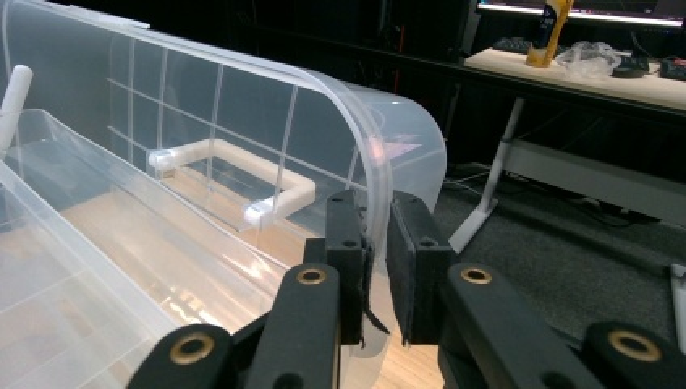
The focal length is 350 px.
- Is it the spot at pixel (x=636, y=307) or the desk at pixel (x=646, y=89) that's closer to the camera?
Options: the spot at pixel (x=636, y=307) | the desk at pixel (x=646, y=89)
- the desk at pixel (x=646, y=89)
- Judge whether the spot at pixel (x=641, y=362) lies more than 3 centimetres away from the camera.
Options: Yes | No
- Yes
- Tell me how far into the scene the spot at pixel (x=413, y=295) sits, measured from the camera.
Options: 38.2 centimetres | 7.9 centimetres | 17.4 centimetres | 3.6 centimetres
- 7.9 centimetres
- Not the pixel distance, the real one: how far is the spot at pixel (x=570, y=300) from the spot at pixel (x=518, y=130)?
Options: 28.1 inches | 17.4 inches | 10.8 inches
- 28.1 inches
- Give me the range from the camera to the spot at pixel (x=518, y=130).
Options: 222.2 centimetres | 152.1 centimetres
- 152.1 centimetres
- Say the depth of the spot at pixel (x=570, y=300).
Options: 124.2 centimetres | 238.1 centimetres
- 124.2 centimetres
